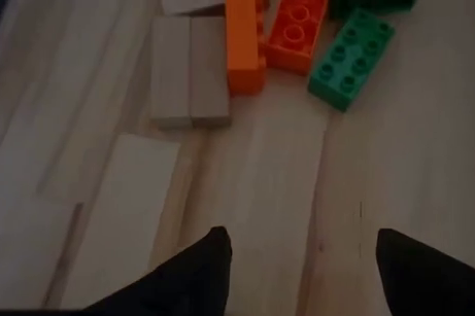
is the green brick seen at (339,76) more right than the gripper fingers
Yes
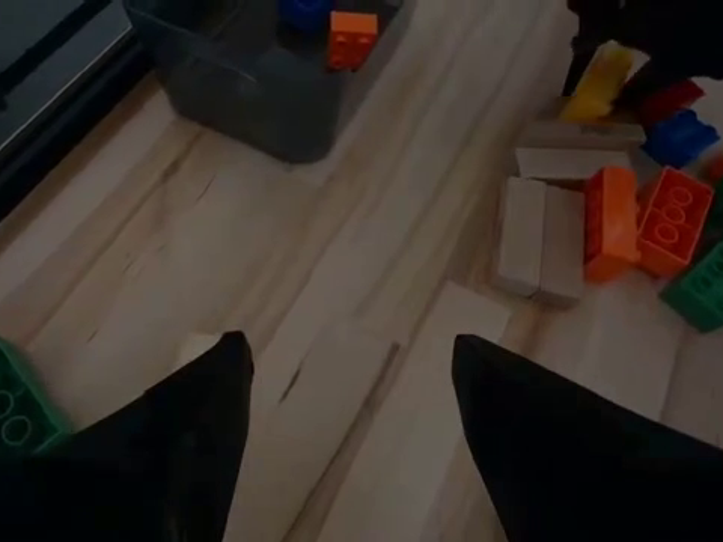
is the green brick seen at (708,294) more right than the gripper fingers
Yes
